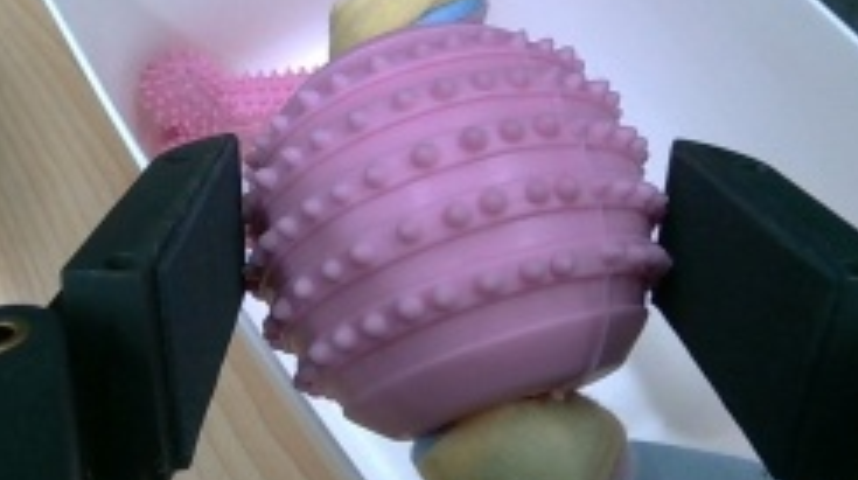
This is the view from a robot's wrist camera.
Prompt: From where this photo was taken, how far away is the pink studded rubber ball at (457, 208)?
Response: about 8.2 centimeters

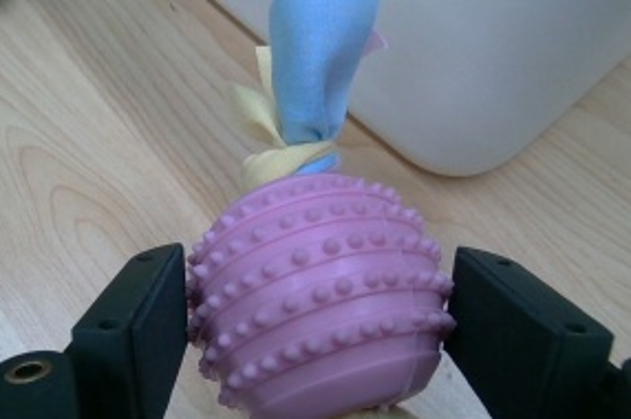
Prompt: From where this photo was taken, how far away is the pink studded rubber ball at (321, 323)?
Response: about 8.1 centimeters

